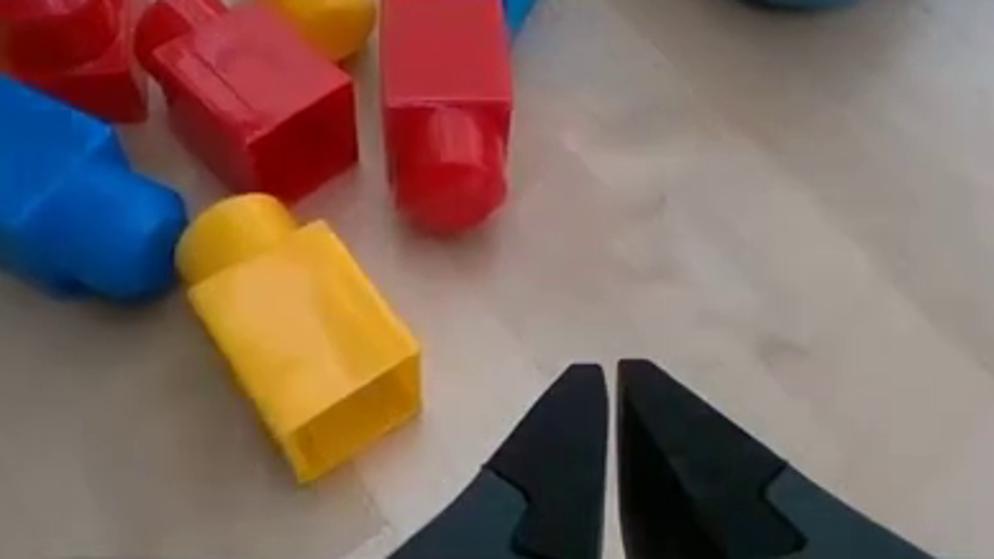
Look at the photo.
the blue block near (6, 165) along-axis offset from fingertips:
0.072 m
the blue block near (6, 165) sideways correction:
Left: 0.120 m
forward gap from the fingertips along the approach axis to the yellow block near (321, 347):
0.047 m
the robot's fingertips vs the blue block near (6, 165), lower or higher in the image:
Lower
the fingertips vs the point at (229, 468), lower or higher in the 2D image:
Higher
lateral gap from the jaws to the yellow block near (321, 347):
Left: 0.050 m
